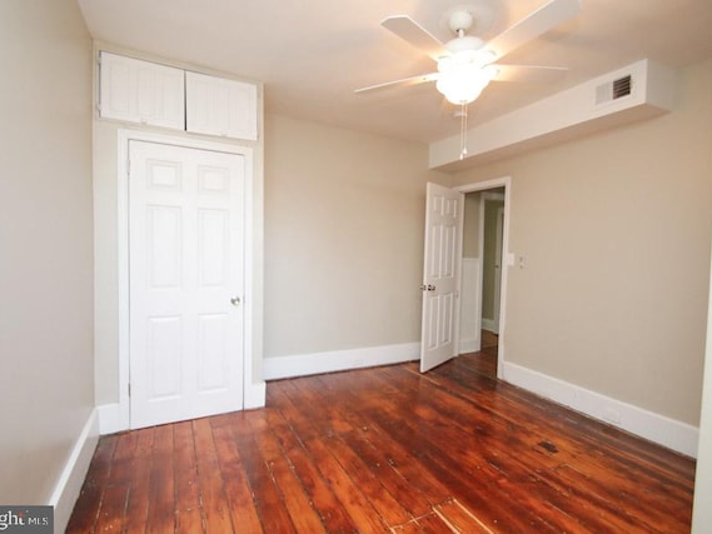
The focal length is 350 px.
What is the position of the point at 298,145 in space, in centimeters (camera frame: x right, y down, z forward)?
(-60, -128, 370)

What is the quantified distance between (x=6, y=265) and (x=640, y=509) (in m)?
3.03

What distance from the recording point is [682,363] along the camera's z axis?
2374 millimetres

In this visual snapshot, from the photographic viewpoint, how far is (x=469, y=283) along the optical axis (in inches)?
186

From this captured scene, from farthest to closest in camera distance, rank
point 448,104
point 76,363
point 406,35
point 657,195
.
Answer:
point 448,104 > point 657,195 > point 76,363 > point 406,35

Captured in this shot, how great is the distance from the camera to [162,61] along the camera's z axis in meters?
2.60

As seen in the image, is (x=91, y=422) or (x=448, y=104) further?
(x=448, y=104)

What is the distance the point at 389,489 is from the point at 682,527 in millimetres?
1455

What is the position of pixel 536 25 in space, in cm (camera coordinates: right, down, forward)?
(80, -107, 152)

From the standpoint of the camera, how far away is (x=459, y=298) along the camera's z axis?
450 centimetres

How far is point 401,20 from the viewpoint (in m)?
1.47

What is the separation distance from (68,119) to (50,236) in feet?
2.32

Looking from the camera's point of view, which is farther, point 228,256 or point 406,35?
point 228,256

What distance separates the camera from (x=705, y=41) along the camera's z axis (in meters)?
2.08

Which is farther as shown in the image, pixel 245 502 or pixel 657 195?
pixel 657 195

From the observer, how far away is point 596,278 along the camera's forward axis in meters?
2.91

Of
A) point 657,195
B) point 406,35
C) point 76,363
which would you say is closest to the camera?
point 406,35

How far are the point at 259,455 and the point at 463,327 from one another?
3209 mm

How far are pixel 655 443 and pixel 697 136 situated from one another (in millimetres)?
2178

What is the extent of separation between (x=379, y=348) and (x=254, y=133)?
269cm

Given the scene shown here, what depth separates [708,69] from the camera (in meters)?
2.25

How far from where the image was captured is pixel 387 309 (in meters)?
4.25

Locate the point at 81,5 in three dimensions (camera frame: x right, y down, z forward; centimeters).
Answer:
(-158, -151, 208)
